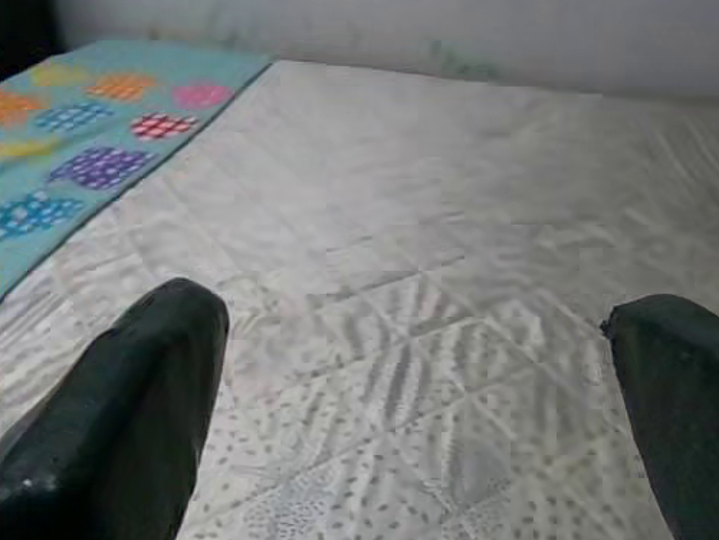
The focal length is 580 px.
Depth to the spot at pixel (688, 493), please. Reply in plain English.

Looking through the camera, the spot at pixel (688, 493) is about 7.8 cm away.

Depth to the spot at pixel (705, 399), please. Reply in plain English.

Looking through the camera, the spot at pixel (705, 399) is about 7.3 cm away.

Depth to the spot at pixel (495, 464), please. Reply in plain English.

Looking through the camera, the spot at pixel (495, 464) is about 51.7 cm away.

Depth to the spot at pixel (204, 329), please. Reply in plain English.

Looking through the camera, the spot at pixel (204, 329) is about 9.1 cm away.

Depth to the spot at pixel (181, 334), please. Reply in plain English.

Looking through the camera, the spot at pixel (181, 334) is about 8.1 cm away.

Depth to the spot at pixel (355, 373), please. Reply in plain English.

Looking through the camera, the spot at pixel (355, 373) is about 60.6 cm away.

